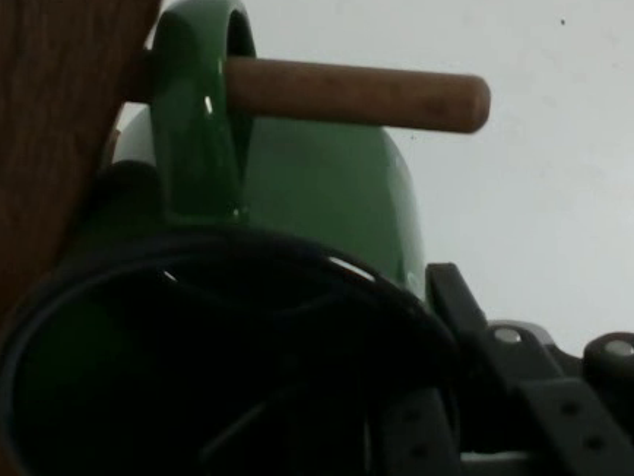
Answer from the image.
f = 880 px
From where this photo was taken, how far away is the surface at column 519, row 178? -> 16.0 inches
Estimate the true distance between the surface at column 519, row 178 and the surface at column 554, row 18. -> 4.7 inches
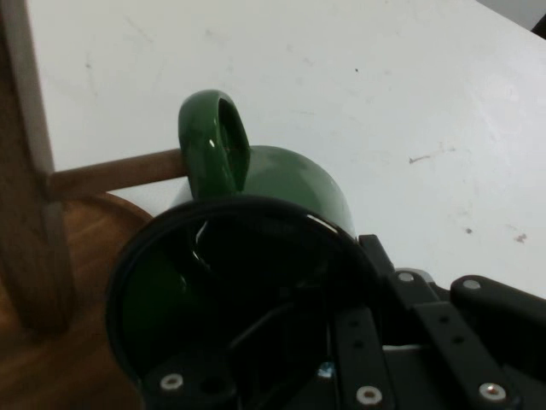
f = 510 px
From where this photo was taken, how far away is the surface at column 384, row 284? -> 6.1 inches
Estimate the true distance between the surface at column 464, row 288 and the surface at column 384, row 284. -> 0.9 inches
